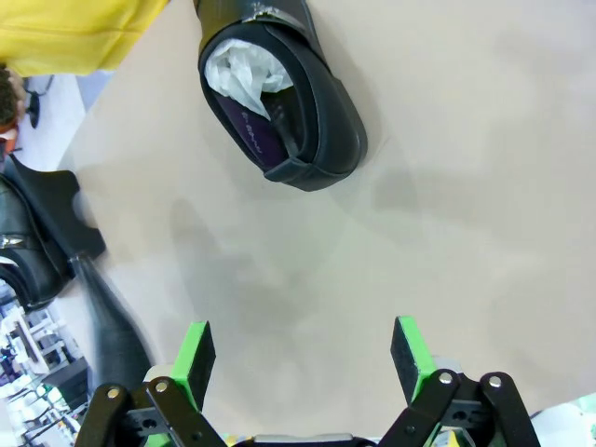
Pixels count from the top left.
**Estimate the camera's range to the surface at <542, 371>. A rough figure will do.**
Around 25 centimeters.

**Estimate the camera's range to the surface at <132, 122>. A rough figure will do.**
Around 40 centimeters.

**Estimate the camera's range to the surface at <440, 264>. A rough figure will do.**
Around 27 centimeters.

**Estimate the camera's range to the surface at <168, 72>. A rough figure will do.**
Around 35 centimeters.

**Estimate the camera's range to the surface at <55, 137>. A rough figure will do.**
Around 225 centimeters.

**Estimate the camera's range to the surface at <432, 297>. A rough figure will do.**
Around 28 centimeters.

